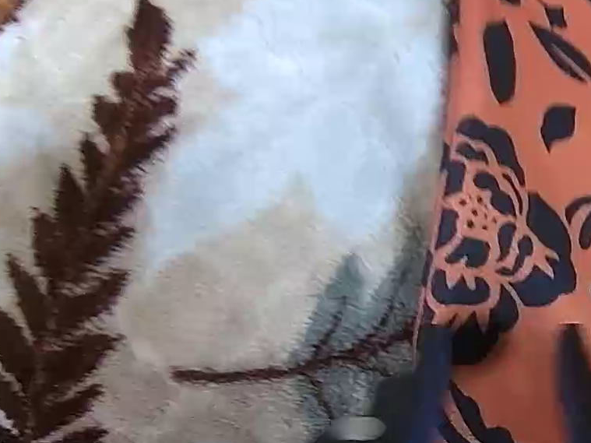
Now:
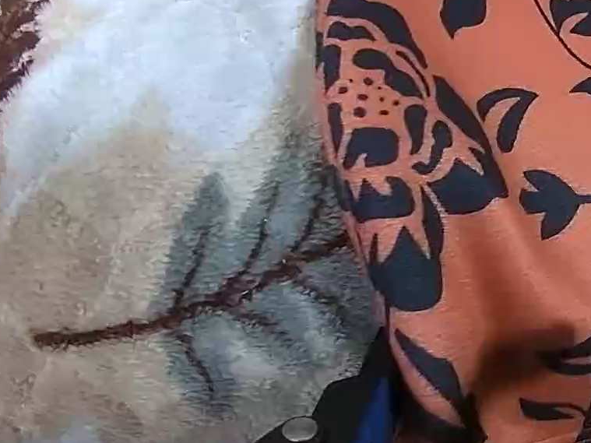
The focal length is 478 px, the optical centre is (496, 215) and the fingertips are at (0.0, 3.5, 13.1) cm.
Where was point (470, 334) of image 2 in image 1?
[525, 395]
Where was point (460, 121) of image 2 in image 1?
[543, 233]
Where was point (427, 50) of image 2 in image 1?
[526, 167]
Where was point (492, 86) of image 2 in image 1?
[576, 194]
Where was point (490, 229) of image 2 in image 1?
[555, 317]
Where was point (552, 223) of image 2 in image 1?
out of view
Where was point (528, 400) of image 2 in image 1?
out of view
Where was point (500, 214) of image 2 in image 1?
[565, 306]
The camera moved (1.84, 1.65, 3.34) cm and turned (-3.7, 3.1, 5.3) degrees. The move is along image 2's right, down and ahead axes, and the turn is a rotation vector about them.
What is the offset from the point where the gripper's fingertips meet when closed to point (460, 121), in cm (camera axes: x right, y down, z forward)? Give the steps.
Match in image 1: (543, 233)
Lens distortion: small
Without the rotation = (543, 233) rotated by (3.7, -3.1, -5.3) degrees = (517, 199)
Disparity in y = 199 - 121 = 78 px
Pixels from centre = 199 - 215 = -16 px
Depth = (focal length * move down - pixels from centre * move ahead) / disparity = (478 * 1.65 - (-16) * 3.34) / 78 = (788.7 - (-53.44)) / 78 = 842.14 / 78 = 10.8 cm
Right of the camera = (x - centre x) * depth / focal length = (460 - 496) * 10.8 / 478 = -0.8 cm
Down from the camera = (y - centre y) * depth / focal length = (121 - 215) * 10.8 / 478 = -2.1 cm
Offset = (right, down, depth) - fingertips = (-0.8, -2.1, 10.8) - (0.0, 3.5, 13.1) = (-0.8, -5.6, -2.3) cm
Between the fingers? no
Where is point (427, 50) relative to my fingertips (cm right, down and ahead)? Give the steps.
Match in image 1: (526, 167)
Lens distortion: too large to triangulate
Depth: about 11.4 cm
Right of the camera: about -1.7 cm
Down from the camera: about -4.1 cm
Offset = (right, down, depth) - fingertips = (-1.7, -4.1, 11.4) - (0.0, 3.5, 13.1) = (-1.7, -7.6, -1.7) cm
Between the fingers? no
